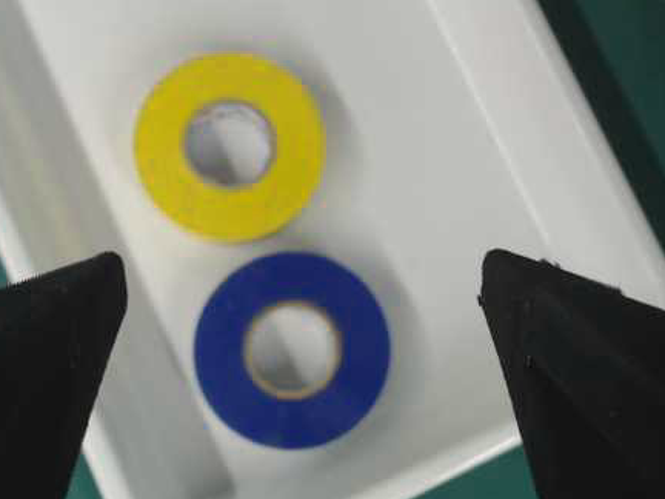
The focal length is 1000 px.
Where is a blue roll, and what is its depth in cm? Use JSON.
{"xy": [317, 418], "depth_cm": 37.2}
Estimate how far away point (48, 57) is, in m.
0.401
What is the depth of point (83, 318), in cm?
13.8
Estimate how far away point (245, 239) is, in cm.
38.4
